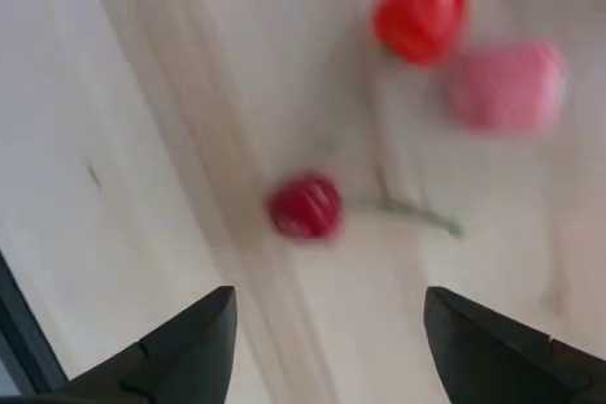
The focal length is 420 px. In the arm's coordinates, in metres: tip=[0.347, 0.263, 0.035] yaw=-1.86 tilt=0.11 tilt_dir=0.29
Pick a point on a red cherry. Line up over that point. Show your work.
Red cherry: at (305, 203)
Going straight down, the gripper lands at: (340, 258)
Error right in the image ≈ -0.011 m
Error up in the image ≈ 0.023 m
Image right, in the arm's axes = (cos(yaw), sin(yaw)) = (cos(-1.86), sin(-1.86)) = (-0.285, -0.958)
Image up, in the arm's axes = (-sin(yaw), cos(yaw)) = (0.958, -0.285)
Move = error right × image right + error up × image up = -0.011 × (-0.285, -0.958) + 0.023 × (0.958, -0.285) = (0.025, 0.004) m
Target = tip + move = (0.347, 0.263) + (0.025, 0.004) = (0.372, 0.267) m
Distance to move = √(0.025² + 0.004²) = 0.025 m
Lined up to begin with (within 0.02 m)? 0.025 ≥ 0.02, so no
